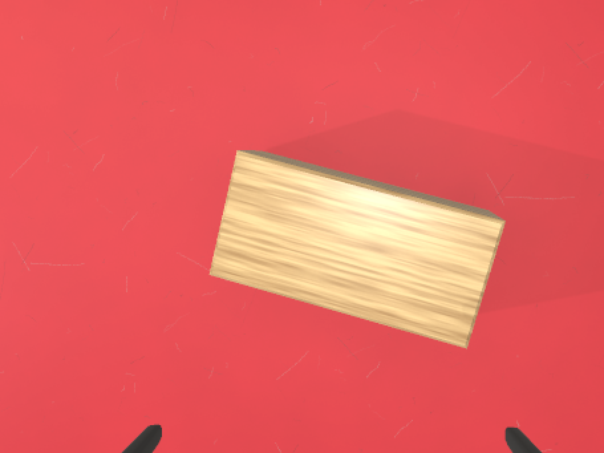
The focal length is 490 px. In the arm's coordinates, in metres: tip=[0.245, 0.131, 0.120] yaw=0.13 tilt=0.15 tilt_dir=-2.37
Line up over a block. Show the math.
Block: pixel (356, 246)
Going straight down, the gripper lands at: (355, 332)
Error right in the picture ≈ 0.002 m
Error up in the picture ≈ 0.045 m
Picture right, in the arm's axes = (cos(yaw), sin(yaw)) = (cos(0.13), sin(0.13)) = (0.992, 0.130)
Picture up, in the arm's axes = (-sin(yaw), cos(yaw)) = (-0.130, 0.992)
Move = error right · picture right + error up · picture up = 0.002 · (0.992, 0.130) + 0.045 · (-0.130, 0.992) = (-0.004, 0.045) m
Goal = tip + move = (0.245, 0.131) + (-0.004, 0.045) = (0.241, 0.176) m
Distance to move = √((-0.004)² + 0.045²) = 0.045 m
Lined up to begin with (within 0.02 m)? 0.045 ≥ 0.02, so no
